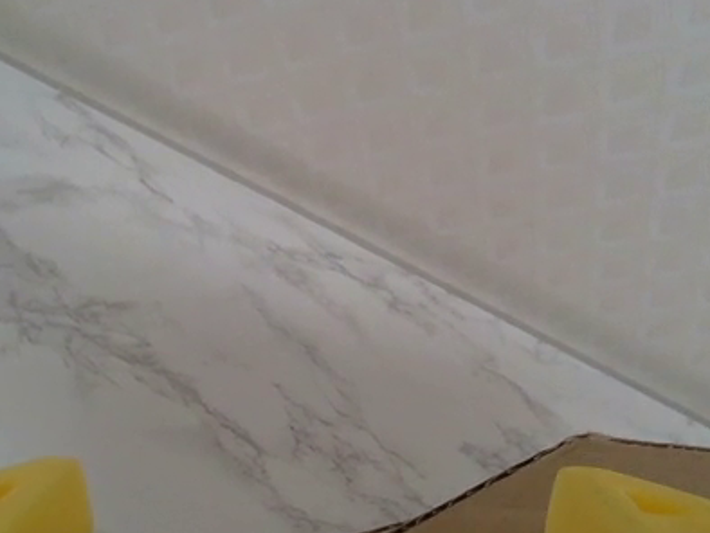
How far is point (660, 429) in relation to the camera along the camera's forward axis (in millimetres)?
699

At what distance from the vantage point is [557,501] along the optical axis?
95 millimetres

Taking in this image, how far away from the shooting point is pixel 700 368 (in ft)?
2.45

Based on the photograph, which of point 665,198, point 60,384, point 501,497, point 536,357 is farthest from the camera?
point 536,357

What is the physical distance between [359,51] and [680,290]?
15.00 inches

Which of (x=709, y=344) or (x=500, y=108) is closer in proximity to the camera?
(x=500, y=108)

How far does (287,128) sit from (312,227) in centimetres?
8.6

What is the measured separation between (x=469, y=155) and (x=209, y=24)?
0.761 feet

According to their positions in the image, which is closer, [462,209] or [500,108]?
[500,108]

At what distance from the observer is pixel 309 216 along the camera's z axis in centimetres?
63.1

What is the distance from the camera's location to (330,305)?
21.73 inches

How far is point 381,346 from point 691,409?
408mm

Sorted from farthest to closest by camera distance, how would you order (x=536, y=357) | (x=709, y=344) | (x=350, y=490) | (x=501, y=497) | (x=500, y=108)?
1. (x=709, y=344)
2. (x=536, y=357)
3. (x=500, y=108)
4. (x=350, y=490)
5. (x=501, y=497)

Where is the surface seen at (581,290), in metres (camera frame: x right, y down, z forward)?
(0.215, 0.024, 0.687)

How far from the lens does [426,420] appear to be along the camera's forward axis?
527 mm

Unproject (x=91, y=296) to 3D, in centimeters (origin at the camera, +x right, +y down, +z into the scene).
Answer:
(-16.6, 1.9, 43.4)

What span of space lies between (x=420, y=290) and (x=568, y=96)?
201 mm

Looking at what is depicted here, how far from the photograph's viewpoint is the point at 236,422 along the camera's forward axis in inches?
17.03

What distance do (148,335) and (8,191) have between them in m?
0.14

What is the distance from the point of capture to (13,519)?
0.07 metres

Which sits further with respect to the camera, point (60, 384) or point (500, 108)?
point (500, 108)

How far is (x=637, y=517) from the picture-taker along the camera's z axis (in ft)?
0.25

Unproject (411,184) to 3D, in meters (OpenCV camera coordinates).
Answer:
(0.048, -0.071, 0.617)
